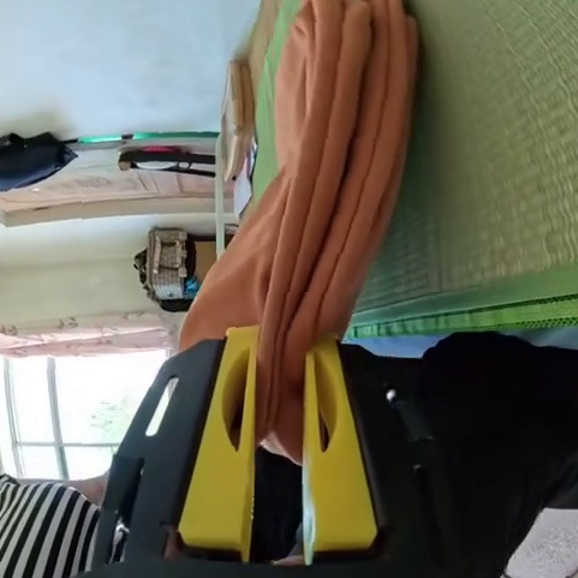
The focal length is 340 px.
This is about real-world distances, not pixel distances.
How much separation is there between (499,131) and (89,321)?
331.5cm

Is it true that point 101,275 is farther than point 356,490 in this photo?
Yes

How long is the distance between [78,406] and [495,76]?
3.645 meters

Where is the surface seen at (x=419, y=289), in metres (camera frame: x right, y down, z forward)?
(0.091, -0.002, 0.225)

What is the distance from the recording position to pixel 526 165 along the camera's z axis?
5.50 inches

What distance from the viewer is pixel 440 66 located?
7.68 inches

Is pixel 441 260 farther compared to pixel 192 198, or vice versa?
pixel 192 198

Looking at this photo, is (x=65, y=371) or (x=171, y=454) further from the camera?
(x=65, y=371)

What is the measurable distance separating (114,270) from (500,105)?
10.880 feet

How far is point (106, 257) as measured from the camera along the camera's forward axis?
294.7 centimetres

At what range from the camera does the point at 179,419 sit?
0.076m

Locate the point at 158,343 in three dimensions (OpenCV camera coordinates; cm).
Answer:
(-122.8, 48.2, 299.0)

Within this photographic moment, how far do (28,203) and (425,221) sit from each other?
245.7 cm

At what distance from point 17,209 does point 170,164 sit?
1360 mm

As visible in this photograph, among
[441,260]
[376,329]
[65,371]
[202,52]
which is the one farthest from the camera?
[65,371]

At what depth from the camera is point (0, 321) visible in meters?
2.479

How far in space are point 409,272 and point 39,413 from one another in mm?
3732

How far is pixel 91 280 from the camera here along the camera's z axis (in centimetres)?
288.0

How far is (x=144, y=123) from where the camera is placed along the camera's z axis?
1307 millimetres

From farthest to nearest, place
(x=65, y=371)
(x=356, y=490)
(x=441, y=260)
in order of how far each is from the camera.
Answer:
(x=65, y=371) → (x=441, y=260) → (x=356, y=490)

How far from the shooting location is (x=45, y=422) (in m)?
2.662

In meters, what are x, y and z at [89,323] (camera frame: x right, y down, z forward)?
(-1.844, 0.273, 2.794)

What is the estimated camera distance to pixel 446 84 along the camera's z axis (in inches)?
7.58
